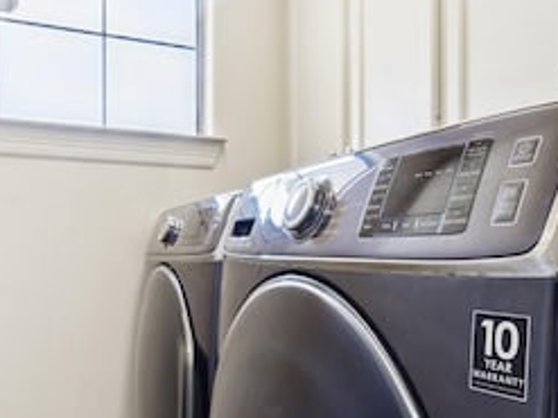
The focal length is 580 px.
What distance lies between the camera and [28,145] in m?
1.61

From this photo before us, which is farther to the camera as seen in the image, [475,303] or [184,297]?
[184,297]

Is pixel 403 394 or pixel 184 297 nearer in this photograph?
pixel 403 394

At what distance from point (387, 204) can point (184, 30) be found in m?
1.54

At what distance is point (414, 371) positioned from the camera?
48 cm

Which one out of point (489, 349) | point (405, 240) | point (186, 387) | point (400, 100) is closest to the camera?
point (489, 349)

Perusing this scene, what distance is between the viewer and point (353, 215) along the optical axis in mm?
619

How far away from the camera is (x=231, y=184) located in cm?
186

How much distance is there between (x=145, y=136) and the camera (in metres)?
1.74

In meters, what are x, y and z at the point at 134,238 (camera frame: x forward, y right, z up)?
(1.70, -0.43, -0.10)

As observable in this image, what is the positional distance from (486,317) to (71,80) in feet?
5.36

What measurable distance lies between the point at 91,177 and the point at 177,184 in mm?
251

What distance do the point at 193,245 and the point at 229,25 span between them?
3.24ft

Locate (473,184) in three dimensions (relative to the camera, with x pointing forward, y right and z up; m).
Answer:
(0.49, 0.16, 0.02)

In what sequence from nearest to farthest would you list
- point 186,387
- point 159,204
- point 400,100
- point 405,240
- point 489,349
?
1. point 489,349
2. point 405,240
3. point 186,387
4. point 400,100
5. point 159,204

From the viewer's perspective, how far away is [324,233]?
2.13ft

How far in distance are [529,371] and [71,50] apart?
67.8 inches

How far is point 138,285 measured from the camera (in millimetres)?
1691

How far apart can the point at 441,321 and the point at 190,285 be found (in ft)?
2.43

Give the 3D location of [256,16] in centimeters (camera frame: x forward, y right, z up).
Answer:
(197, -8, 61)

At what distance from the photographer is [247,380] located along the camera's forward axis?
71 centimetres

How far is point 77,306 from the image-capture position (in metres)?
1.62

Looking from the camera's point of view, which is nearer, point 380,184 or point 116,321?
point 380,184
